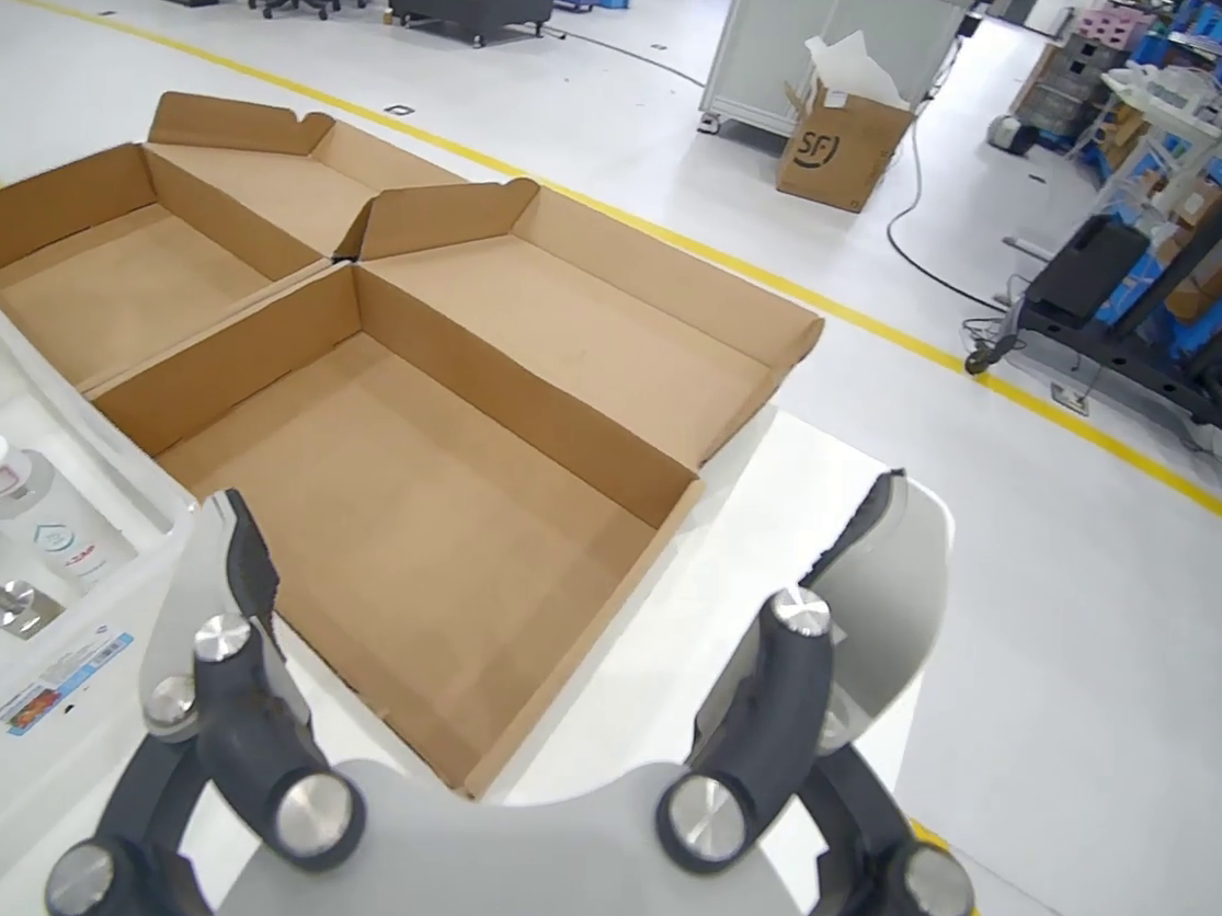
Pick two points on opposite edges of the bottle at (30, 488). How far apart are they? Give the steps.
Actual size ~ 4.0 cm
Opposite edges: (1, 531), (49, 461)
Apparent size = sqrt((49 - 1)**2 + (531 - 461)**2) = 85 px
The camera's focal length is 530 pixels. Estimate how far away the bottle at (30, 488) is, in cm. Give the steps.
Distance from the camera = focal length * actual size / apparent size = 530 * 4.0 / 85 = 24.9 cm
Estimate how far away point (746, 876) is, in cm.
5.3
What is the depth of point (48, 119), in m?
2.064
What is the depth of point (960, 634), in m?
0.994
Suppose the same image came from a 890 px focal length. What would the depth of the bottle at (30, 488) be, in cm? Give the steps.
Distance from the camera = focal length * actual size / apparent size = 890 * 4.0 / 85 = 41.9 cm
